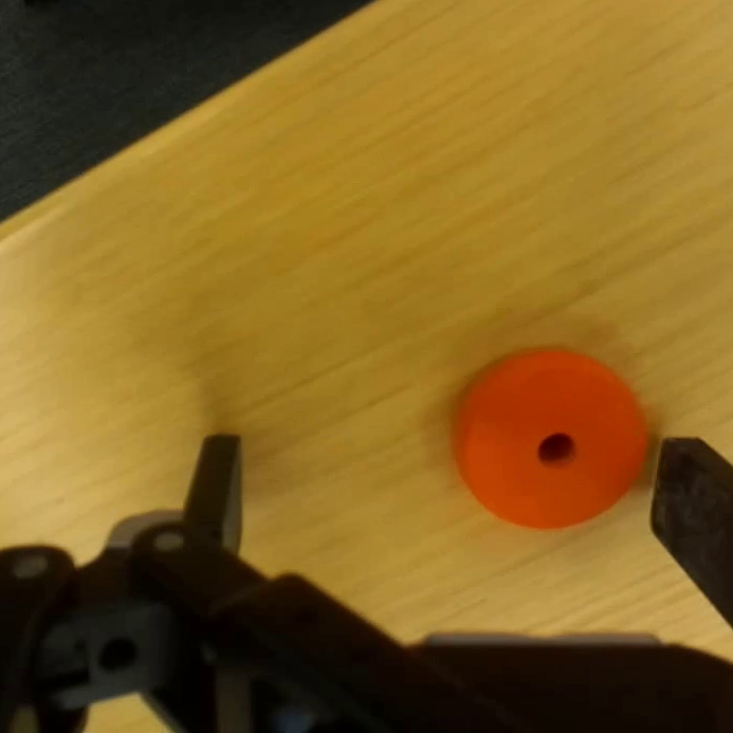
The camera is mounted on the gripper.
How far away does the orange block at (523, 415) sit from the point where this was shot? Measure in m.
0.152 metres

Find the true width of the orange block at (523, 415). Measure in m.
0.037 metres

